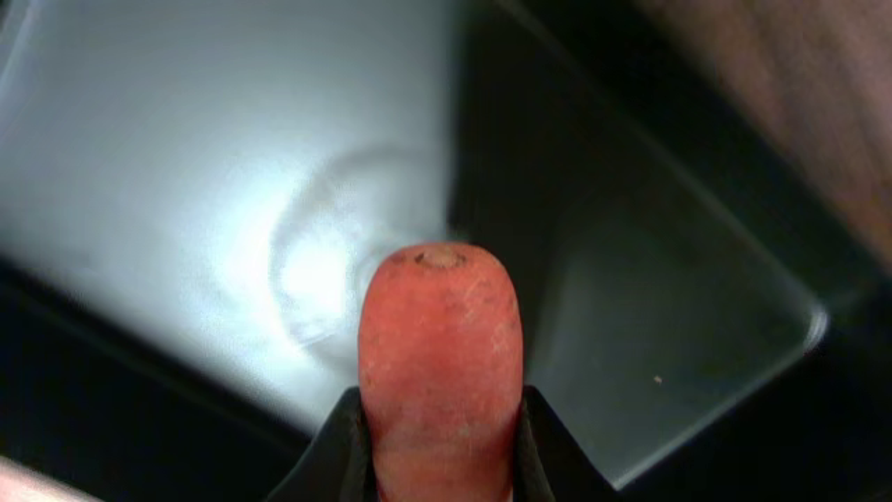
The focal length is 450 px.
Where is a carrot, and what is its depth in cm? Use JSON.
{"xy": [441, 336], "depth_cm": 7.2}
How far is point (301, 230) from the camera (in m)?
0.142
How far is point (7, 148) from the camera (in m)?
0.132
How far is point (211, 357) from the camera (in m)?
0.161
